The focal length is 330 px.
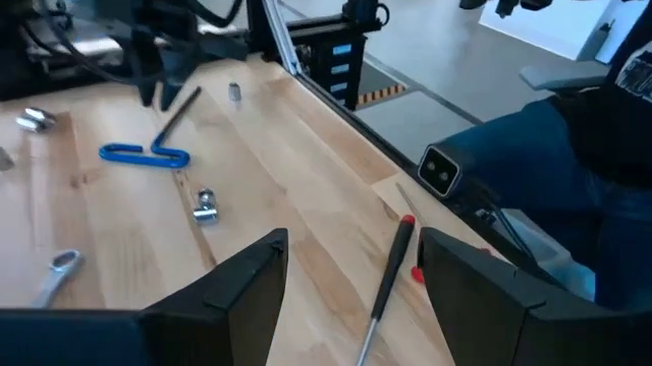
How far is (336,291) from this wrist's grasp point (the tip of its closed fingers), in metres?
0.180

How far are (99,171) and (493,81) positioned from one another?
8.560ft

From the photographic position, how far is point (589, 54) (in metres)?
2.641

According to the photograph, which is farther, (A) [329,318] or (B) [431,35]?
(B) [431,35]

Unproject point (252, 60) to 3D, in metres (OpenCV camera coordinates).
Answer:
(-0.135, -0.223, 0.583)

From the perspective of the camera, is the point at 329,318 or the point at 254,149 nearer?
the point at 329,318

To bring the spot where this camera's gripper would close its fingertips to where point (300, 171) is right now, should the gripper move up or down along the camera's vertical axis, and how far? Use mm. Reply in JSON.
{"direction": "up", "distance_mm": 36}

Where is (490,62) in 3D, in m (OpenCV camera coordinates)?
(1.315, -1.001, 2.652)

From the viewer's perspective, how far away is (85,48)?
0.520m

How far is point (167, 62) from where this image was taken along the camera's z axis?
0.351m

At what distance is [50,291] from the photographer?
0.255 m

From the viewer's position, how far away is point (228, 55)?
343 millimetres

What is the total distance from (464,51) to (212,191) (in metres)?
2.966

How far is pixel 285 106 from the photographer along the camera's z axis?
18.89 inches

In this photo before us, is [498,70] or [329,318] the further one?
[498,70]

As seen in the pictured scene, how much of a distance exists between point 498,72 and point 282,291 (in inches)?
114.28

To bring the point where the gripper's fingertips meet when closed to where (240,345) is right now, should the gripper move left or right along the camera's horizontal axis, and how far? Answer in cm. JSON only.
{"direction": "left", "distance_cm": 2.7}

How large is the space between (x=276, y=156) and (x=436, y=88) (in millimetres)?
2105

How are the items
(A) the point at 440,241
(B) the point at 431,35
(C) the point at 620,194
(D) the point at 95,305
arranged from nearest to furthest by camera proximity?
(A) the point at 440,241, (D) the point at 95,305, (C) the point at 620,194, (B) the point at 431,35

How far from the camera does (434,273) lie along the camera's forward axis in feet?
0.307

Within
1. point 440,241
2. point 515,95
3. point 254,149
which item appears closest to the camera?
point 440,241

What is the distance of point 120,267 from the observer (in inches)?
10.99

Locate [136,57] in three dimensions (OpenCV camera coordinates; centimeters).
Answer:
(-20.8, -14.0, 35.5)

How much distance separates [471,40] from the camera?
298.2cm

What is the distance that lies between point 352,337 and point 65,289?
23.2 cm

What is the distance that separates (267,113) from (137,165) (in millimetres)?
179

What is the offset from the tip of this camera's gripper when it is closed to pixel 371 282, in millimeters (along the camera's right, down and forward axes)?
(27, 64, 175)
